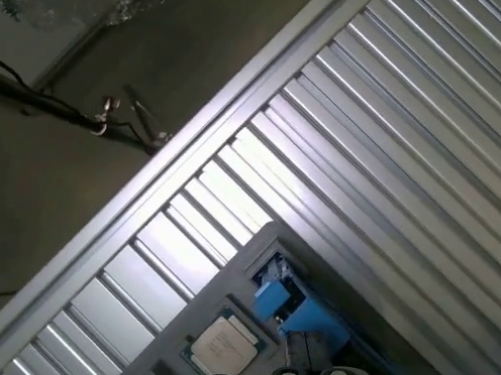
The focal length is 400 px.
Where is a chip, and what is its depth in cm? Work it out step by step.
Location: (219, 347)
Opposite edges: (203, 371), (246, 327)
Size in the image = √((246 − 203)² + (371 − 327)²) = 62 px
Physical size ≈ 4.8 cm
Distance from the camera = focal length × physical size ÷ size in the image = 400 × 4.8 ÷ 62 = 31.0 cm
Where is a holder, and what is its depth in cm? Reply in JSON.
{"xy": [255, 251], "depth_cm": 32.7}
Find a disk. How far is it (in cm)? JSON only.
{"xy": [298, 316], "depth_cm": 17.2}
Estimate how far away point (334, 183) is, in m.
0.34
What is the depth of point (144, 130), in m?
1.16
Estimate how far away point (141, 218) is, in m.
0.34
